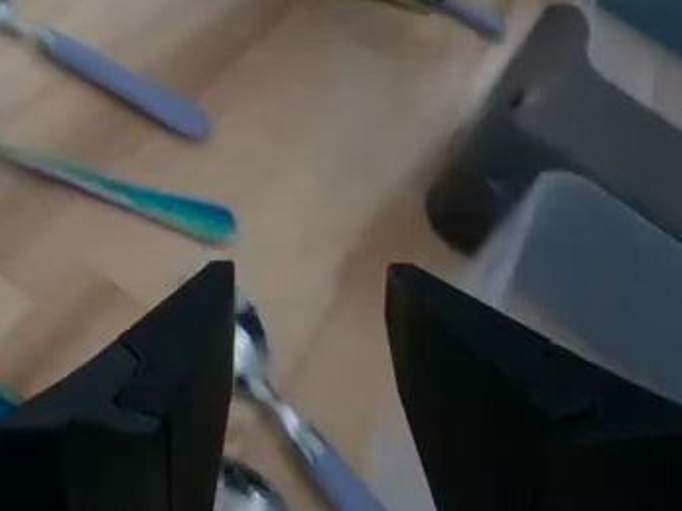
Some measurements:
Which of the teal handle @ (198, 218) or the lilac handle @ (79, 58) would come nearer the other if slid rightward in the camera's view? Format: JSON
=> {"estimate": "the lilac handle"}
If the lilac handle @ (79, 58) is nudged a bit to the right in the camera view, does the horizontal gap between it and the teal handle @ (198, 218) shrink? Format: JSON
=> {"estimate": "yes"}
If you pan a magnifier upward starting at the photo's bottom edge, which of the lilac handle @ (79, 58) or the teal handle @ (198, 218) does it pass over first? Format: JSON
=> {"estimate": "the teal handle"}
